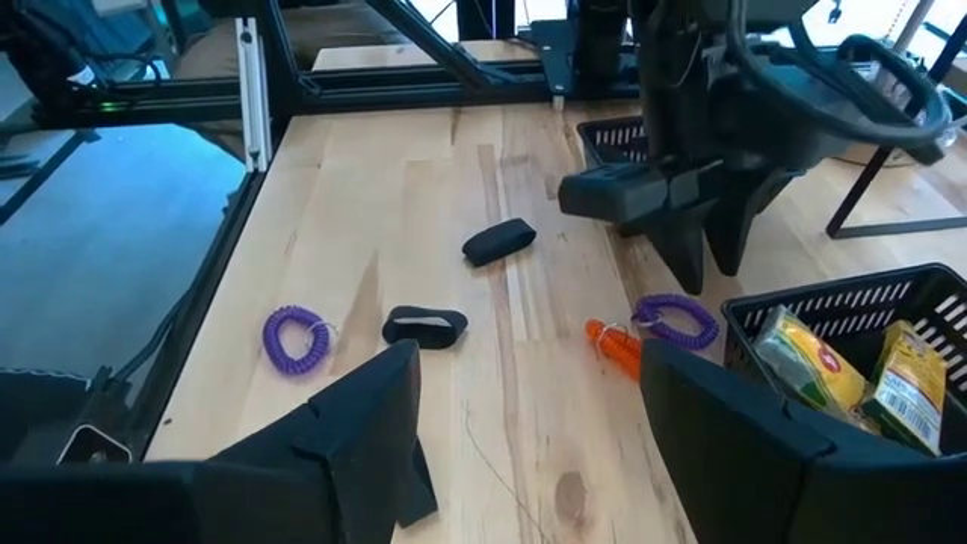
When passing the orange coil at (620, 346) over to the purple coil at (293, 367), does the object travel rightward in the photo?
no
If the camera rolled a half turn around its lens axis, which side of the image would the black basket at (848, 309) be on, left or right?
left
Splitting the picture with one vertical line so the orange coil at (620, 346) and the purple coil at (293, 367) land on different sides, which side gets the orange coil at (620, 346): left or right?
right
